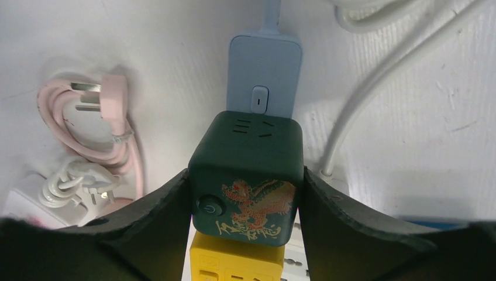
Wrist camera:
If rows were numbered upward starting from the bottom edge, which of the dark green cube adapter or the yellow cube at (228, 260) would be in a lower-numbered row? The yellow cube
If y coordinates were measured upward from the bottom edge of the photo, which of the dark green cube adapter or the yellow cube at (228, 260) would have the larger y? The dark green cube adapter
